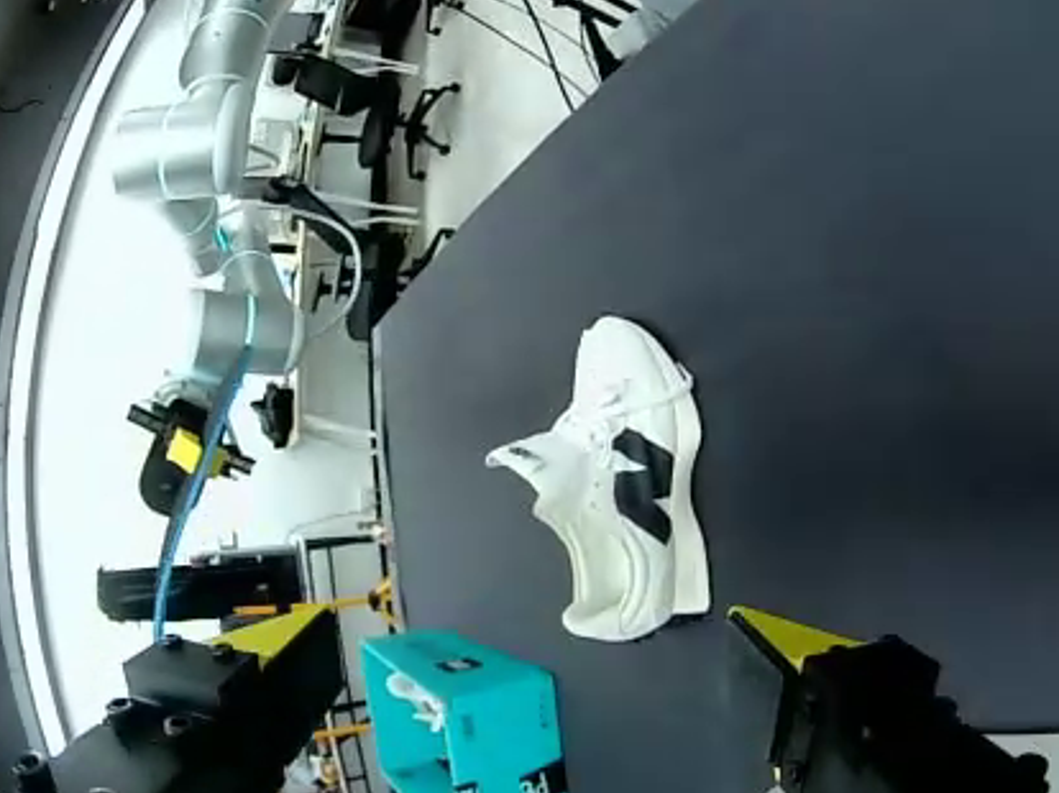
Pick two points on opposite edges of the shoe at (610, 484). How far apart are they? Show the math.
Physical size ≈ 15.1 cm
Endpoints: (540, 518), (700, 443)
Size in pixels = √((700 − 540)² + (518 − 443)²) = 177 px
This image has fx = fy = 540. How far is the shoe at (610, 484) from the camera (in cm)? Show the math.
Depth = focal length × physical size ÷ size in pixels = 540 × 15.1 ÷ 177 = 46.1 cm
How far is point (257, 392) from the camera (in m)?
3.071
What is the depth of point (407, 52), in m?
3.745
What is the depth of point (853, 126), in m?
0.312
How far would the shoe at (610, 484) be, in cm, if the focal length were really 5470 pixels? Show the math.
Depth = focal length × physical size ÷ size in pixels = 5470 × 15.1 ÷ 177 = 466.6 cm
